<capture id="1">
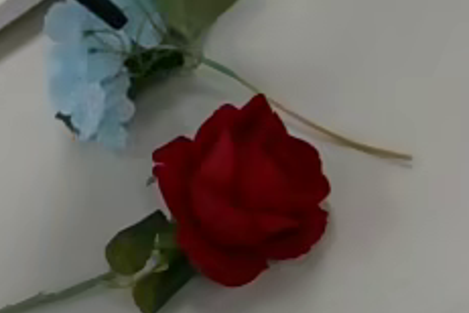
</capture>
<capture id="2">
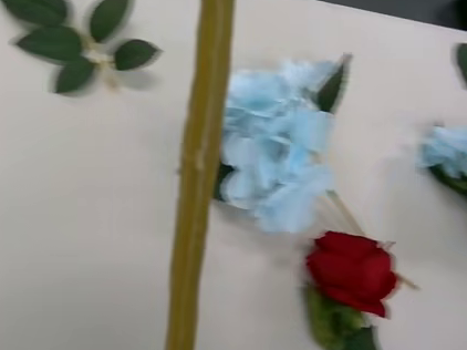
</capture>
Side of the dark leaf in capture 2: left.
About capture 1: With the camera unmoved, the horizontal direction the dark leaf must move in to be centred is right.
